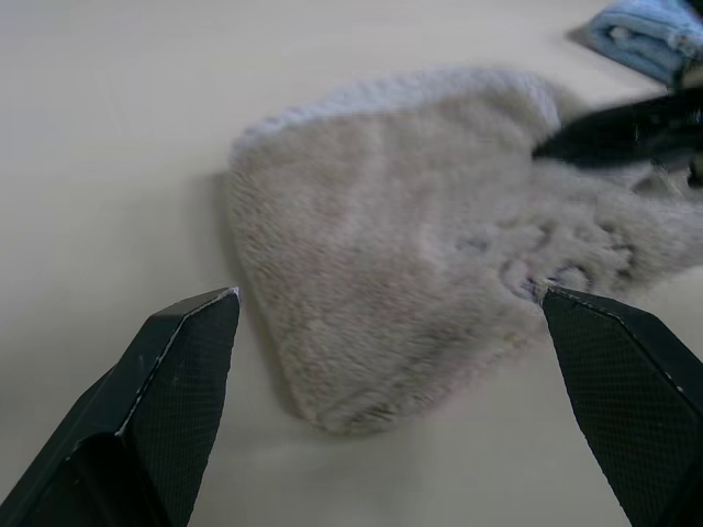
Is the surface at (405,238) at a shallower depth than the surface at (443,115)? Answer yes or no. yes
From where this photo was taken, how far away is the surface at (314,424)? 120mm
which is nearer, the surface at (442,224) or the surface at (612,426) the surface at (612,426)
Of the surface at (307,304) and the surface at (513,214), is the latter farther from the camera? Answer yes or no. yes
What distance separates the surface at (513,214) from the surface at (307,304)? 95mm
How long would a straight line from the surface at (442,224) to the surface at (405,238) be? 21mm
